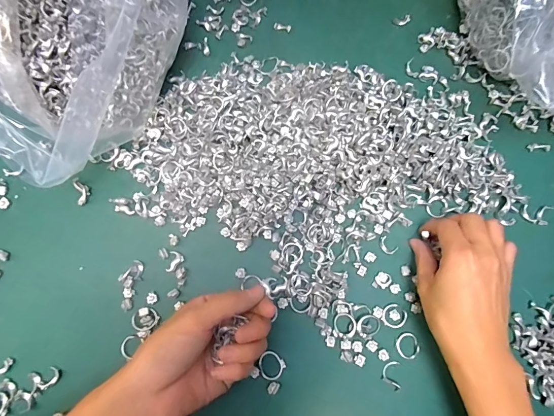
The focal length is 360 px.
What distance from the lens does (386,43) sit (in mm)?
404

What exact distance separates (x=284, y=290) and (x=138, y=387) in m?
0.14

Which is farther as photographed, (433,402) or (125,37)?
(125,37)

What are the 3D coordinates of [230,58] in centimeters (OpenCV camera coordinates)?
(-5.1, -16.4, 39.6)

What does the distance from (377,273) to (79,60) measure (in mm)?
346

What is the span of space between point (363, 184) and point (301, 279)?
4.31 inches

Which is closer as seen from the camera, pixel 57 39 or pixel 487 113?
pixel 57 39

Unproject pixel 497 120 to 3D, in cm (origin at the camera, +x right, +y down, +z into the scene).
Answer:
(23.0, -9.1, 37.6)

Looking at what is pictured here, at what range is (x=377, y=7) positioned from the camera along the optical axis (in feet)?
1.36

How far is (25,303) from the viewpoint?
0.34 meters

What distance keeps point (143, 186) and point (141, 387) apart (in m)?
0.19

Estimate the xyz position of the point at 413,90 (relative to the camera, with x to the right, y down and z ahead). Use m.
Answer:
(0.145, -0.125, 0.383)

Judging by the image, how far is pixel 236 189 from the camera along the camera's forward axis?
0.35m

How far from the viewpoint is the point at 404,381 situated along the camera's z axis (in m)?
0.32

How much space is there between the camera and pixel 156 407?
0.788 feet

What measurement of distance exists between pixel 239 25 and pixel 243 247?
0.25 metres

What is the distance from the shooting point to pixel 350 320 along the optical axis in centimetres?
32.5

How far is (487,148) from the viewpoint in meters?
0.36

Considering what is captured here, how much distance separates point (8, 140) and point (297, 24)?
0.31 metres

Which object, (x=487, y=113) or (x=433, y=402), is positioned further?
(x=487, y=113)

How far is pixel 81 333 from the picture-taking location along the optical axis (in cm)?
32.5
